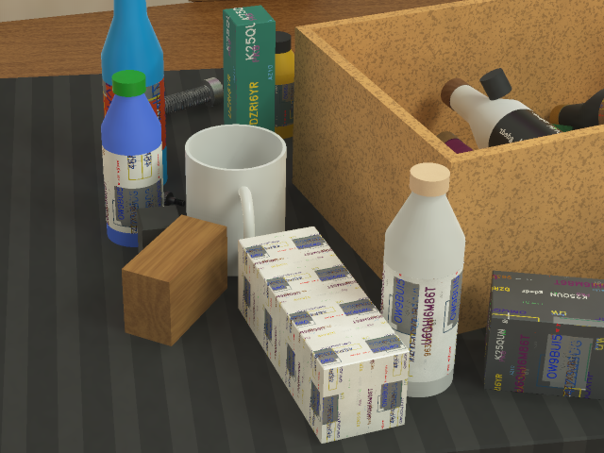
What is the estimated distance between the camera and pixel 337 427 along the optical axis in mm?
1063

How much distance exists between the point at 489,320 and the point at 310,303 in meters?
0.149

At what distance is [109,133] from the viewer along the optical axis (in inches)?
49.48

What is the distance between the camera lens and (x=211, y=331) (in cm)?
119.2

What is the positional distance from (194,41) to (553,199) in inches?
116.62

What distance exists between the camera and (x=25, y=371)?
3.735 ft

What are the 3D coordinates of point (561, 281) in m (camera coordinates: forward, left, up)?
(1.140, -0.211, -0.045)

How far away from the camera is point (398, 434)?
1078 mm

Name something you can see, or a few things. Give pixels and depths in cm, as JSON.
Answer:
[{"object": "bolt", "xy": [196, 96], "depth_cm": 154.8}, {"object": "box", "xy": [322, 334], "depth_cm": 106.8}]

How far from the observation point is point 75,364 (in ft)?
3.765

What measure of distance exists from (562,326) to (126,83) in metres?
0.438

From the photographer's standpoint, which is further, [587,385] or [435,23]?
[435,23]

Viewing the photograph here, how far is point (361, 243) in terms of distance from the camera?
1292 mm

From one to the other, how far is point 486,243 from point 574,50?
402mm

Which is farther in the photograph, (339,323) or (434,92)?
(434,92)

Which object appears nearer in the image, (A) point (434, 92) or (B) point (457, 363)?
(B) point (457, 363)

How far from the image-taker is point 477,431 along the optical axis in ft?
3.553

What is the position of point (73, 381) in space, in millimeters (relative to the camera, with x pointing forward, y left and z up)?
(1128, 185, -125)
